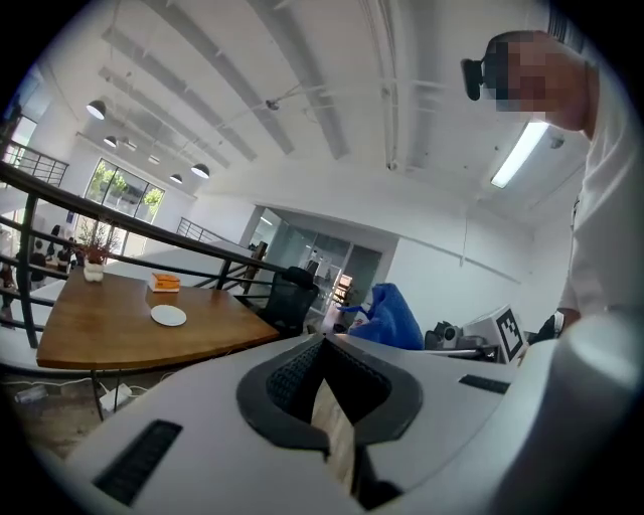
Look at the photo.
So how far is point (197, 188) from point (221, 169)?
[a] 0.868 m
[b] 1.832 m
[b]

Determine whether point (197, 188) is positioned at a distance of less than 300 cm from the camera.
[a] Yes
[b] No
[b]

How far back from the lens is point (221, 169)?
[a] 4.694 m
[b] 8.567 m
[a]

